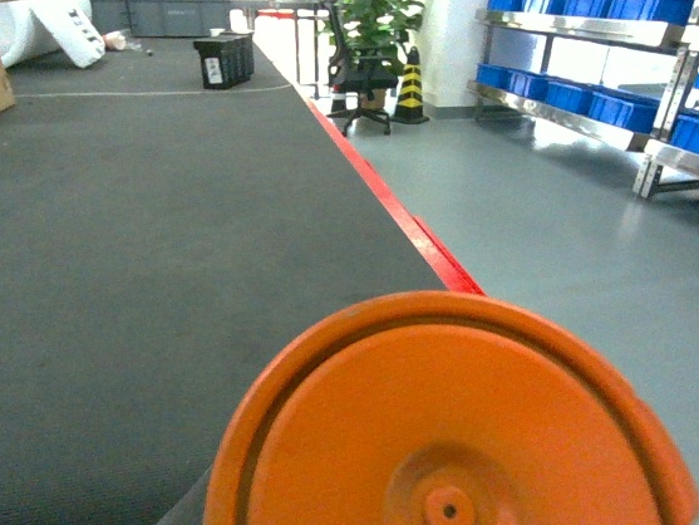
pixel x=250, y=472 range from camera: 7.4 centimetres
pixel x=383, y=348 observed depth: 7.7 centimetres
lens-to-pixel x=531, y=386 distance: 7.5 centimetres
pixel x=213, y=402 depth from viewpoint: 39.9 centimetres
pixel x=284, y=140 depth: 107.0 centimetres
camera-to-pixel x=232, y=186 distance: 83.1 centimetres
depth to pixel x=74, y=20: 182.5 centimetres
